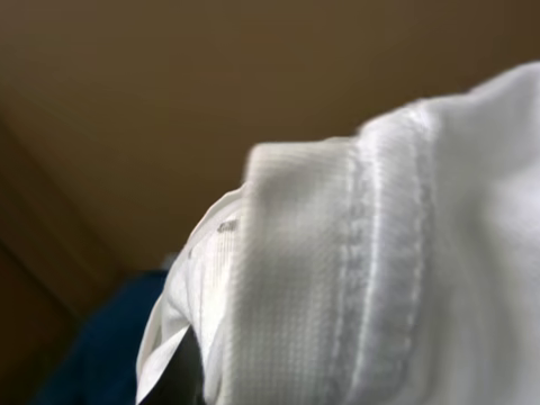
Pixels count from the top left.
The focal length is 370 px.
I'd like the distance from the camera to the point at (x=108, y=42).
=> I'd say 34.7cm.
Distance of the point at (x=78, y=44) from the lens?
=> The depth is 35.6cm.
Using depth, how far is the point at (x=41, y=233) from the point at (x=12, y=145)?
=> It's about 13.8cm.
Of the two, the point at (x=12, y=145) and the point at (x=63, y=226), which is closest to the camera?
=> The point at (x=12, y=145) is in front.
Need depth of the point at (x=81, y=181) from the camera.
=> Around 50.3cm.
